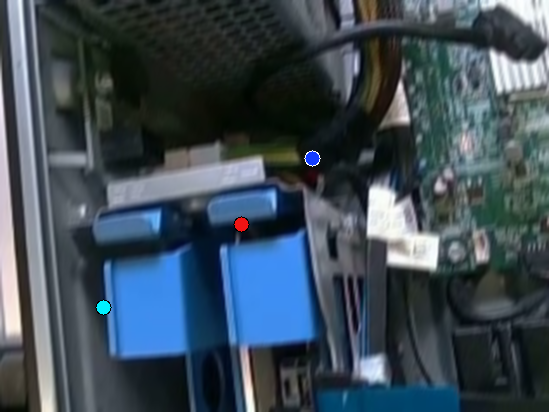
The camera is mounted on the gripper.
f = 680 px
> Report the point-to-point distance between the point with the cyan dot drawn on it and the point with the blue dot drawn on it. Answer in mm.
About 91 millimetres.
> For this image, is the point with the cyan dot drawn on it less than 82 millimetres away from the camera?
No.
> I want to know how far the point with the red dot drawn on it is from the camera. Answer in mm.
About 172 millimetres.
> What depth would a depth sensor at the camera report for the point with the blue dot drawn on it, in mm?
About 242 millimetres.
